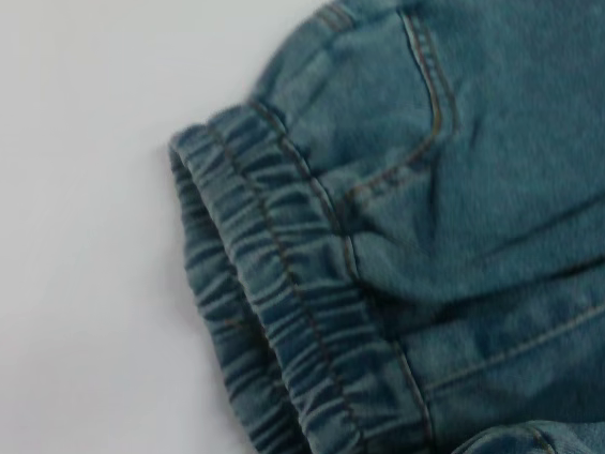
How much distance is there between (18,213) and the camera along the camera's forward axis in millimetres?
274

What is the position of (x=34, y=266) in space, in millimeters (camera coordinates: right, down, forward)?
(-110, 16, 266)

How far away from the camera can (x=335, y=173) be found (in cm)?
24.2

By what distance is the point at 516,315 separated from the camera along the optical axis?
0.734ft

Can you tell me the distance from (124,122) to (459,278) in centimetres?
15.7

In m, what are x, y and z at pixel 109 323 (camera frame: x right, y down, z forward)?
(-0.076, 0.038, 0.258)

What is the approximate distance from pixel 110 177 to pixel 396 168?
12.1 cm

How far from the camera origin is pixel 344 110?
26.0 cm

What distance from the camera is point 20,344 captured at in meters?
0.257

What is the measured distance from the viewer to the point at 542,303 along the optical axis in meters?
0.225

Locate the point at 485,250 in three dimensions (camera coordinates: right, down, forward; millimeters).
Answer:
(65, 8, 233)

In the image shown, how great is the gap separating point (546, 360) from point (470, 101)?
108mm

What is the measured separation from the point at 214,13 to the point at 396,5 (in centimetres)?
8.3

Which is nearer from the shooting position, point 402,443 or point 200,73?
point 402,443

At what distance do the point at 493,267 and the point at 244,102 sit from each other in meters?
0.127

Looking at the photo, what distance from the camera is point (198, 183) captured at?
0.823ft

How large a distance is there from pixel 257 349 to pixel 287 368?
17 millimetres

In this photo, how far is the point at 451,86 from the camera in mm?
271

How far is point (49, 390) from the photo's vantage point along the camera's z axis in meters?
0.251
